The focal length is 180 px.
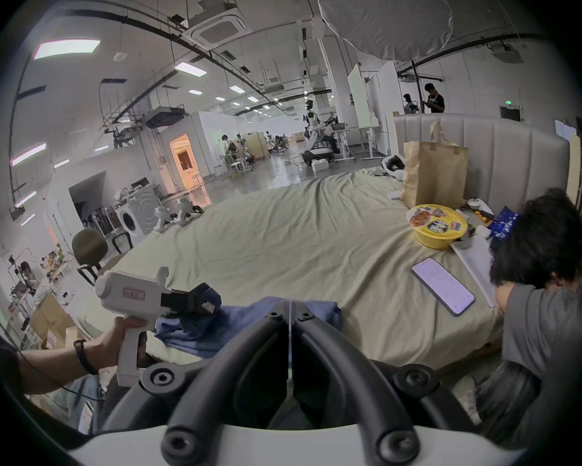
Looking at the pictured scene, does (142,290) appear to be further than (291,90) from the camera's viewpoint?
No

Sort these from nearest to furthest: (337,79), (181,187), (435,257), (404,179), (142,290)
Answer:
1. (142,290)
2. (435,257)
3. (404,179)
4. (337,79)
5. (181,187)

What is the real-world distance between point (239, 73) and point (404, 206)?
26.246 ft

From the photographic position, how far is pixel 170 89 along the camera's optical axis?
15.288 feet

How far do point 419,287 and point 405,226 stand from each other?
25.0 cm

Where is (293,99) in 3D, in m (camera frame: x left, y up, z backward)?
(-0.121, 5.160, -5.800)

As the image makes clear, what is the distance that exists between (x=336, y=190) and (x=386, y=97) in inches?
116.18

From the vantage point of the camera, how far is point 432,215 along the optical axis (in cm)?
43.0

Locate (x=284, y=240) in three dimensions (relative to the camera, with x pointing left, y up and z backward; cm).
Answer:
(2.3, -2.4, -61.5)

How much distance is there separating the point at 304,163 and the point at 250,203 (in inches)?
157.20

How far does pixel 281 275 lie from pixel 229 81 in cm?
819.5

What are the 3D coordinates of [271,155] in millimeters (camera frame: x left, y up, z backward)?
(744, 3025, -6637)

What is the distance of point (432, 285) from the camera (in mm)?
306

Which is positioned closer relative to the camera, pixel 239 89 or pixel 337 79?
pixel 337 79

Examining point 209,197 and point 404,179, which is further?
point 209,197

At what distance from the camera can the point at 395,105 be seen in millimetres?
2070

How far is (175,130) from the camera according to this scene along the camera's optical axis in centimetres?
571.0

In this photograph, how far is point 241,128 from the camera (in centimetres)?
642.7

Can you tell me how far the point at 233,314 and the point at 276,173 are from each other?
4.36 metres

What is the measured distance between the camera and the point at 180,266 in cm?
61.8

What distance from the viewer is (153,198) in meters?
2.35

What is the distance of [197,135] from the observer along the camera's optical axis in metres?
5.87

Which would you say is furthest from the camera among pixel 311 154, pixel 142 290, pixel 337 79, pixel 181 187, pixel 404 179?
pixel 181 187
